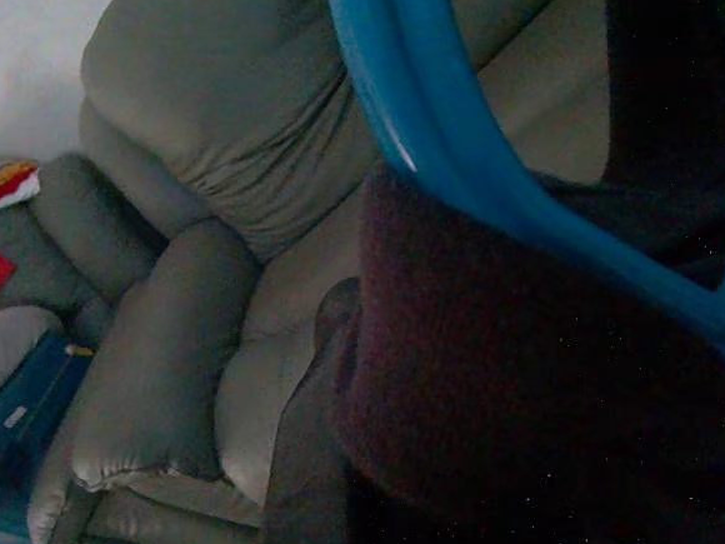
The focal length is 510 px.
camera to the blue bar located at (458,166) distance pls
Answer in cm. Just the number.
6.2
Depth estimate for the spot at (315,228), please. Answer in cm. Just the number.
91.3
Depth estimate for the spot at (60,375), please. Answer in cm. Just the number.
110.3
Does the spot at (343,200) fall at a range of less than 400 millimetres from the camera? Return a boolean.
False
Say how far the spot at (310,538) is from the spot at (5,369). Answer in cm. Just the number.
124.7
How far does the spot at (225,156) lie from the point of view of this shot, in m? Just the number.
0.968
